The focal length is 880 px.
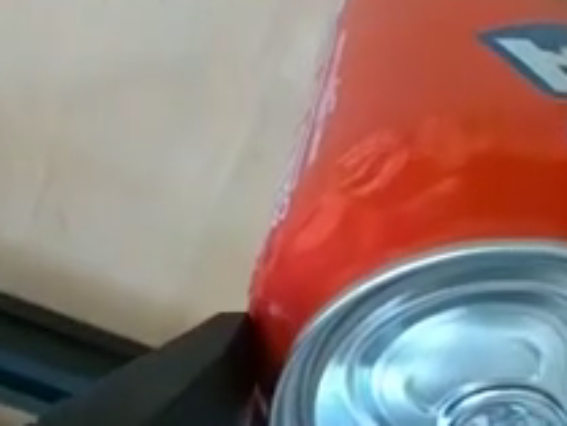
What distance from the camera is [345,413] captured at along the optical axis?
0.328 ft

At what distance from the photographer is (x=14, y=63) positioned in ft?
0.74

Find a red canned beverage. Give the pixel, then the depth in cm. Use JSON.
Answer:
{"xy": [489, 221], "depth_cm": 9.0}

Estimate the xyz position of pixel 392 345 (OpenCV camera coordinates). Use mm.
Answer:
(12, 14, 96)

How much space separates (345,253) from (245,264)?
0.497 ft

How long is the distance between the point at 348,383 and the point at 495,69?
0.144 feet

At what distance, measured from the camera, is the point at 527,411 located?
0.314ft

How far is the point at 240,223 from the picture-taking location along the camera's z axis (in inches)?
9.43

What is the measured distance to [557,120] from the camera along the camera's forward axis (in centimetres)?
9.9

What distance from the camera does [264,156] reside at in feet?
0.75

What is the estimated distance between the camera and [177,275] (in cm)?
25.2

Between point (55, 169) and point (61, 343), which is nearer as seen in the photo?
point (55, 169)

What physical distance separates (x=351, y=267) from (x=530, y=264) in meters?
0.02

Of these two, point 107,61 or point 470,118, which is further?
point 107,61

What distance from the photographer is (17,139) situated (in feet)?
0.77

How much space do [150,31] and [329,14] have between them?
4.3cm

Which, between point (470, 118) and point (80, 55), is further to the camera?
point (80, 55)

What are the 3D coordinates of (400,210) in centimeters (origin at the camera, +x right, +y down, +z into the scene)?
(1.3, 0.0, 9.5)
